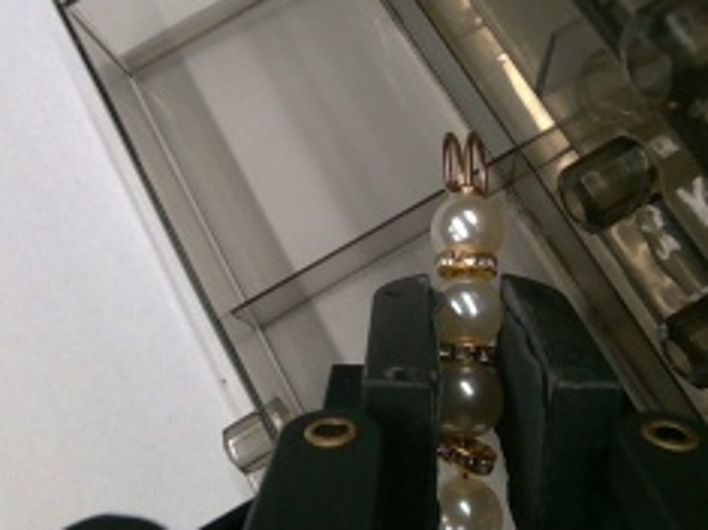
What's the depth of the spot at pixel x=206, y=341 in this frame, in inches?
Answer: 5.7
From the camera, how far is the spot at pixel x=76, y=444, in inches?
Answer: 5.6
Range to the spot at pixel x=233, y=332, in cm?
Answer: 14.5
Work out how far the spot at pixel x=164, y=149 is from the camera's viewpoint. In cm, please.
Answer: 16.0
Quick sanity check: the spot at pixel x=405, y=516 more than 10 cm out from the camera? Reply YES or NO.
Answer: NO
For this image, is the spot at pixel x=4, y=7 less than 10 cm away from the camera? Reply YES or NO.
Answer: NO
